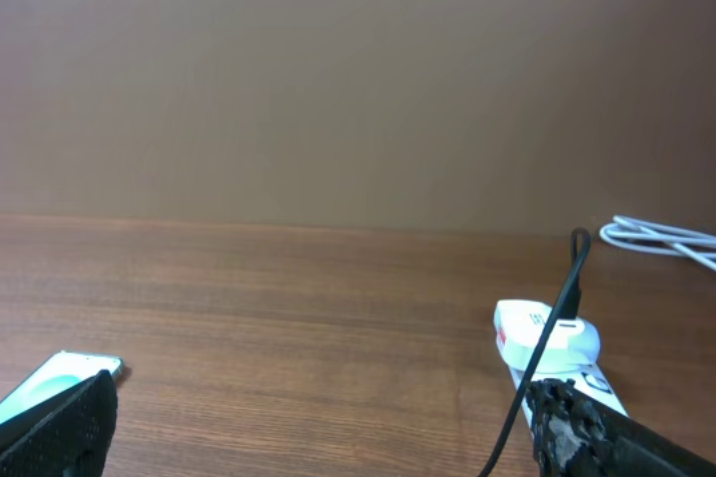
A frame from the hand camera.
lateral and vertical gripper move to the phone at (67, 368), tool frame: Left 21.8 centimeters and down 17.7 centimeters.
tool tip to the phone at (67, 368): 35.1 centimeters.
